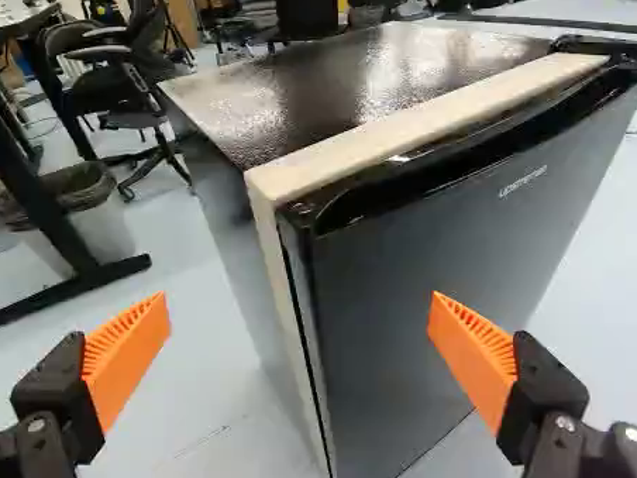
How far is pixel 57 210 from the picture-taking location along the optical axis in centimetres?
96.2

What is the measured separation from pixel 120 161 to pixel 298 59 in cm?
184.9

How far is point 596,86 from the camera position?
13.86 inches

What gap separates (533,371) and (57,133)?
327.6 centimetres

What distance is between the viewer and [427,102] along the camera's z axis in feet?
1.054

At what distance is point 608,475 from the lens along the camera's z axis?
105 millimetres

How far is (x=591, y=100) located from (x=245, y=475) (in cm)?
90.5

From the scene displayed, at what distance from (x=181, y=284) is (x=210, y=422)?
514 mm

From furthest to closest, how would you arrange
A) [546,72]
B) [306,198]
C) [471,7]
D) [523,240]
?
[471,7]
[523,240]
[546,72]
[306,198]

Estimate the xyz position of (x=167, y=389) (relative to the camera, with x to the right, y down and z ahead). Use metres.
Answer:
(-0.416, 0.414, 0.919)

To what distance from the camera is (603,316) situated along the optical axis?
1.038 meters

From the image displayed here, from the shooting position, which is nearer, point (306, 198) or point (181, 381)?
point (306, 198)

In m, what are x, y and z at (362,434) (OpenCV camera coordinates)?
(0.063, 0.279, 0.494)

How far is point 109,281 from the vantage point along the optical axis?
4.013 feet

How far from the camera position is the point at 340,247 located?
23.6cm

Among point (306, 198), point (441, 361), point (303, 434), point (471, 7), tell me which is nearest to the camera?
point (306, 198)

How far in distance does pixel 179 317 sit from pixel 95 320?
0.298 meters

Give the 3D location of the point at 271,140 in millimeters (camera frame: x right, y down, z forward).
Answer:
(-42, -88, 296)

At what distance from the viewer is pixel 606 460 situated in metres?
0.105

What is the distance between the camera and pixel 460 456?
2.551 ft

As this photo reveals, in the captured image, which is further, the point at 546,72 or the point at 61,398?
the point at 546,72

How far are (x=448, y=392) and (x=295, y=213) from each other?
557mm
